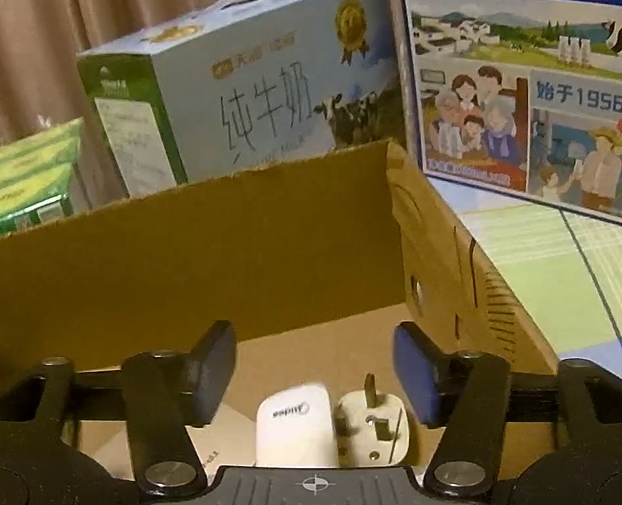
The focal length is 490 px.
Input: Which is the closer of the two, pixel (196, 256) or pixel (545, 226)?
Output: pixel (196, 256)
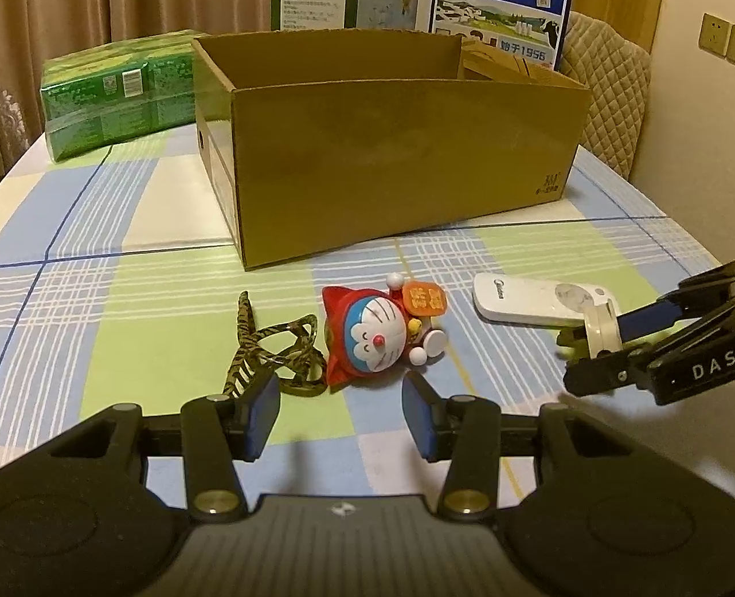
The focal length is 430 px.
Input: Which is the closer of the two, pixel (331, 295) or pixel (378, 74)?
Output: pixel (331, 295)
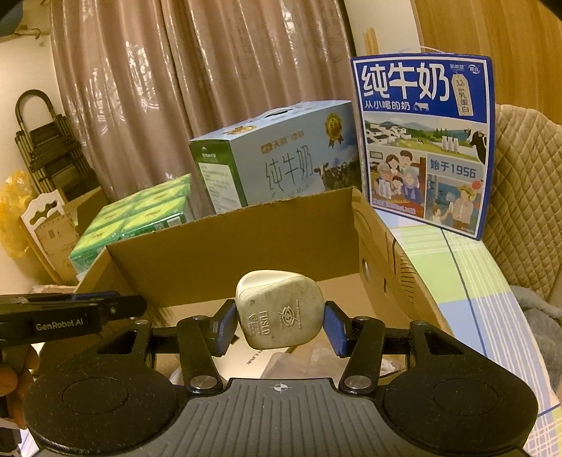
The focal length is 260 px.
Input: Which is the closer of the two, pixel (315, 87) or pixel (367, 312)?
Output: pixel (367, 312)
